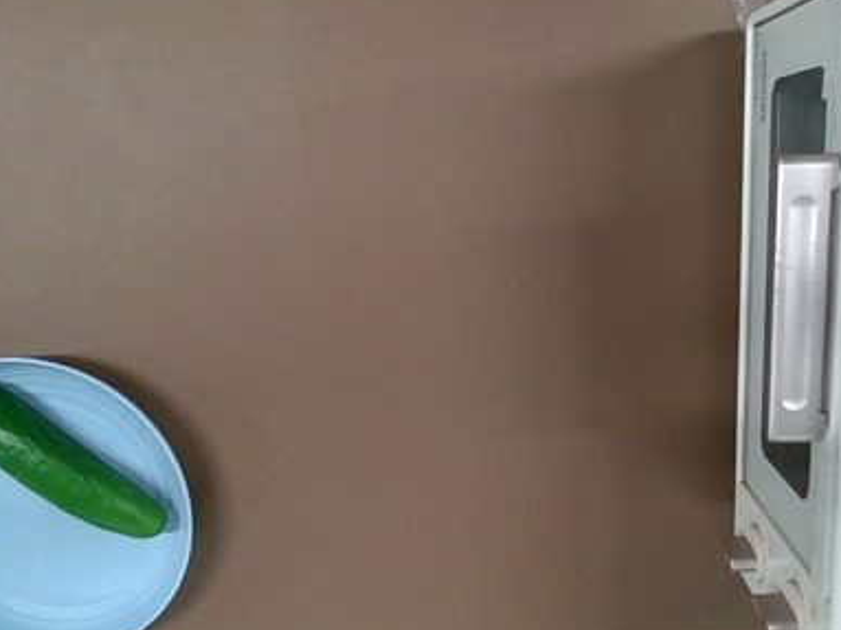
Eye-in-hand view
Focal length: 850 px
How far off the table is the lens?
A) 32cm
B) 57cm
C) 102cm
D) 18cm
B)
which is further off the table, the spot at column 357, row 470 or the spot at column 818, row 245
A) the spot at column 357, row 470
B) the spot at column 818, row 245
B)
